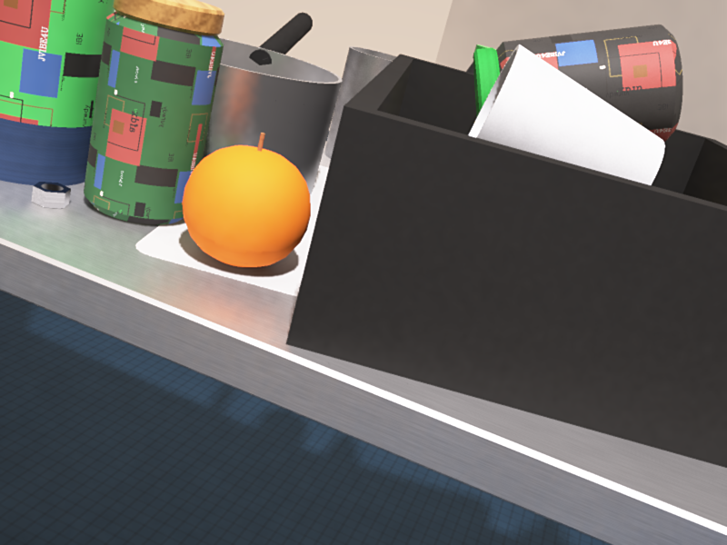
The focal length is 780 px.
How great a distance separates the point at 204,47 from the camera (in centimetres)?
45.6

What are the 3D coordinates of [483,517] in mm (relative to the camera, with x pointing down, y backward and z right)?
(523, -1664, 257)

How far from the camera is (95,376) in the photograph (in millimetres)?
1790

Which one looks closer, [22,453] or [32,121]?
[32,121]

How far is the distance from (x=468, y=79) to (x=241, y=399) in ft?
4.27

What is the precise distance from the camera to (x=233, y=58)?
0.70m

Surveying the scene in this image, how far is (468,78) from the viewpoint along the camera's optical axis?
0.71 meters

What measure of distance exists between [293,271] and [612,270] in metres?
0.20

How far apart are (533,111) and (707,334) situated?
0.460 feet

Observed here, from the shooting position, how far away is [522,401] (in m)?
0.38

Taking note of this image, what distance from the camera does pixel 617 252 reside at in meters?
0.35

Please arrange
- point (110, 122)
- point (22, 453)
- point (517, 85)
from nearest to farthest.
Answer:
point (517, 85)
point (110, 122)
point (22, 453)

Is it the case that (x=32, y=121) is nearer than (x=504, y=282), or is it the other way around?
(x=504, y=282)

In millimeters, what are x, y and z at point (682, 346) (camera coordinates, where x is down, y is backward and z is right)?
(34, -363, 148)

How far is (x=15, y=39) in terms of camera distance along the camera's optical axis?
466 mm

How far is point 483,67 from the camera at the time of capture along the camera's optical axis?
509mm

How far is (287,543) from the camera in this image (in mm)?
1436

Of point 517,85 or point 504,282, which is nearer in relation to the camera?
point 504,282

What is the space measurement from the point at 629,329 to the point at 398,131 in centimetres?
14.1

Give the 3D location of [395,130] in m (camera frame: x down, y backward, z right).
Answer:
(-0.063, -0.345, 0.014)

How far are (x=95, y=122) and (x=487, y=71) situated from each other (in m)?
0.25

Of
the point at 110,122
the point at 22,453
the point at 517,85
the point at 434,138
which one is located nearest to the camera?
the point at 434,138

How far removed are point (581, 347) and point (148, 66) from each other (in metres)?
0.28
